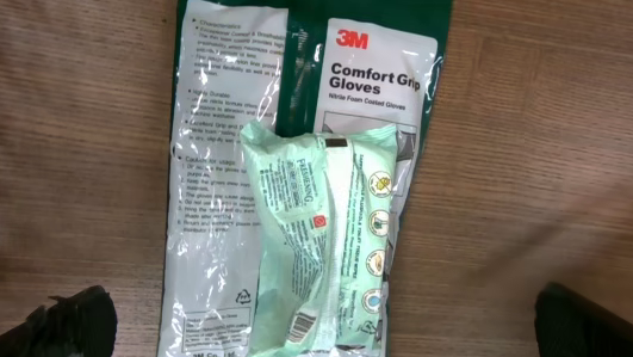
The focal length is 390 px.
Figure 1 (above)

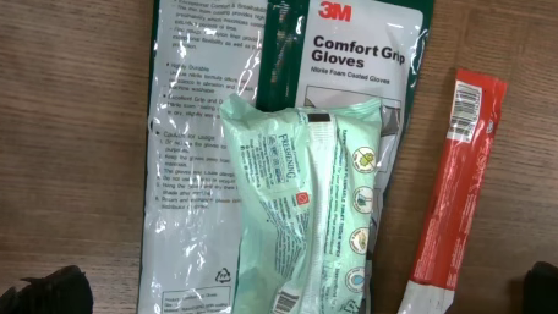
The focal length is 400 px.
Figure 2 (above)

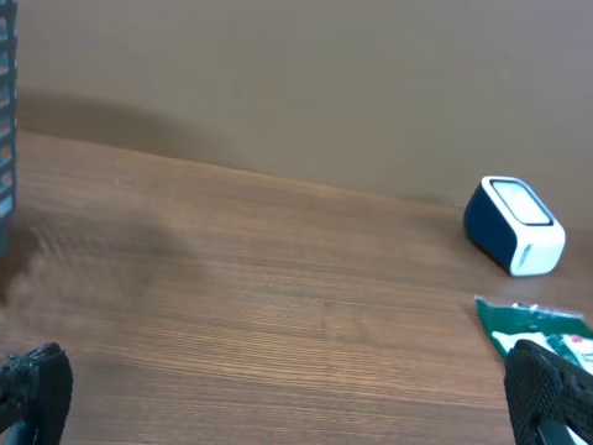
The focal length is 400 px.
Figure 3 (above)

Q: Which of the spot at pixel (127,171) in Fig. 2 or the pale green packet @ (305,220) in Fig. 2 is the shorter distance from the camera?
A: the pale green packet @ (305,220) in Fig. 2
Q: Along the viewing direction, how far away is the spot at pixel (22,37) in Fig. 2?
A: 0.207 meters
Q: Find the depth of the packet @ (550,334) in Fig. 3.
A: 0.400 meters
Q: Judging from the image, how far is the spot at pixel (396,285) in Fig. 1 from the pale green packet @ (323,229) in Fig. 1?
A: 0.086 meters
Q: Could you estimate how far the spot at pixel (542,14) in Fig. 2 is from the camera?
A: 0.211 meters
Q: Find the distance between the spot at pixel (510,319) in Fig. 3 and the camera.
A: 0.412 meters
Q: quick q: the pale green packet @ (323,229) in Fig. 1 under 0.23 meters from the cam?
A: yes
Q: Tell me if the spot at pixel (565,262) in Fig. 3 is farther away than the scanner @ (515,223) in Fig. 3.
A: yes
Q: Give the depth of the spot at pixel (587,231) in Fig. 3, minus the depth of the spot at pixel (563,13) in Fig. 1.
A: 0.486 meters
